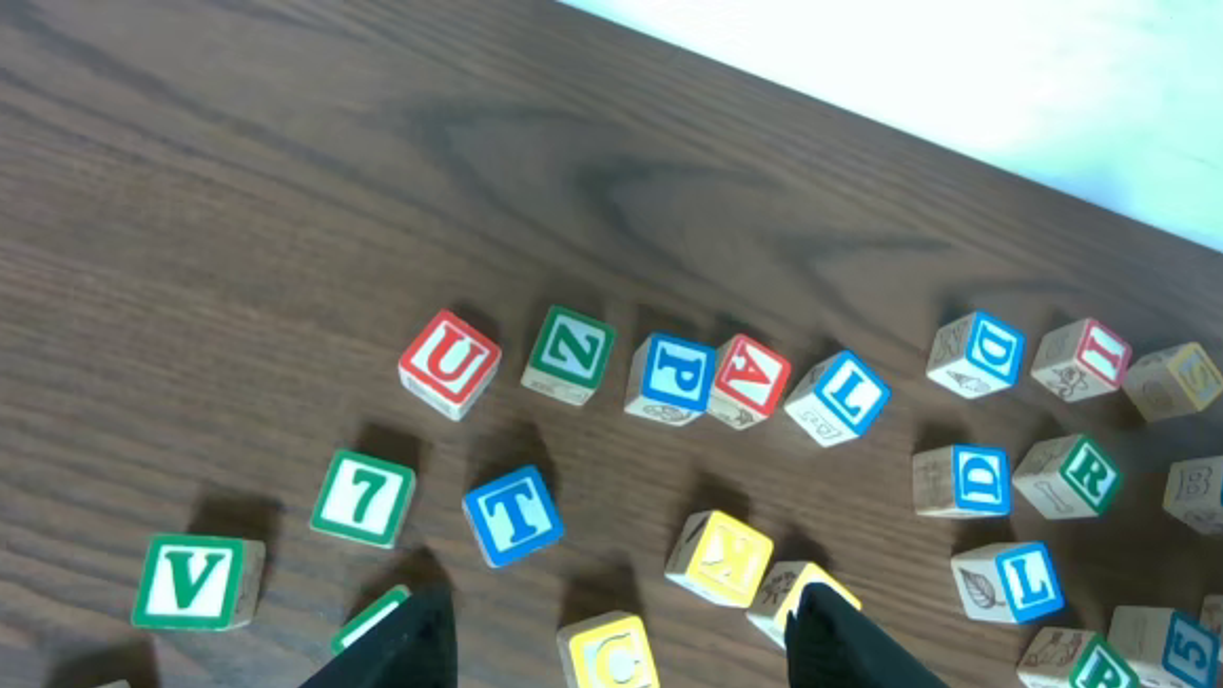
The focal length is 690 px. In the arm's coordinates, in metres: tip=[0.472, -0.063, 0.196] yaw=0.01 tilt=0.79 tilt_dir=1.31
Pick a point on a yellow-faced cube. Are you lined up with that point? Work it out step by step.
Yellow-faced cube: at (724, 549)
Where the gripper would land if it went straight down: (485, 599)
Gap right in the picture: about 0.092 m
Gap up in the picture: about 0.020 m
Picture right, in the arm's axes = (cos(yaw), sin(yaw)) = (cos(0.01), sin(0.01)) = (1.000, 0.010)
Picture up, in the arm's axes = (-sin(yaw), cos(yaw)) = (-0.010, 1.000)
Move = gap right * picture right + gap up * picture up = 0.092 * (1.000, 0.010) + 0.020 * (-0.010, 1.000) = (0.092, 0.021) m
Goal = tip + move = (0.472, -0.063) + (0.092, 0.021) = (0.564, -0.042) m
Distance to move = sqrt(0.092^2 + 0.021^2) = 0.094 m
Lined up (within 0.02 m)? 0.094 >= 0.02, so no
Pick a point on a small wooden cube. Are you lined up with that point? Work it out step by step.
Small wooden cube: at (602, 644)
Where the gripper would land if it went straight down: (485, 599)
Gap right in the picture: about 0.042 m
Gap up in the picture: about -0.015 m
Picture right, in the arm's axes = (cos(yaw), sin(yaw)) = (cos(0.01), sin(0.01)) = (1.000, 0.010)
Picture up, in the arm's axes = (-sin(yaw), cos(yaw)) = (-0.010, 1.000)
Move = gap right * picture right + gap up * picture up = 0.042 * (1.000, 0.010) + (-0.015) * (-0.010, 1.000) = (0.042, -0.015) m
Goal = tip + move = (0.472, -0.063) + (0.042, -0.015) = (0.514, -0.078) m
Distance to move = sqrt(0.042^2 + (-0.015)^2) = 0.045 m
Lined up (within 0.02 m)? 0.045 >= 0.02, so no
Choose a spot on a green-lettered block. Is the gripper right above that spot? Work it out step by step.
Green-lettered block: at (203, 570)
Where the gripper would land if it went straight down: (485, 599)
Gap right in the picture: about -0.098 m
Gap up in the picture: about 0.008 m
Picture right, in the arm's axes = (cos(yaw), sin(yaw)) = (cos(0.01), sin(0.01)) = (1.000, 0.010)
Picture up, in the arm's axes = (-sin(yaw), cos(yaw)) = (-0.010, 1.000)
Move = gap right * picture right + gap up * picture up = -0.098 * (1.000, 0.010) + 0.008 * (-0.010, 1.000) = (-0.098, 0.007) m
Goal = tip + move = (0.472, -0.063) + (-0.098, 0.007) = (0.374, -0.056) m
Distance to move = sqrt((-0.098)^2 + 0.007^2) = 0.098 m
Lined up (within 0.02 m)? 0.098 >= 0.02, so no
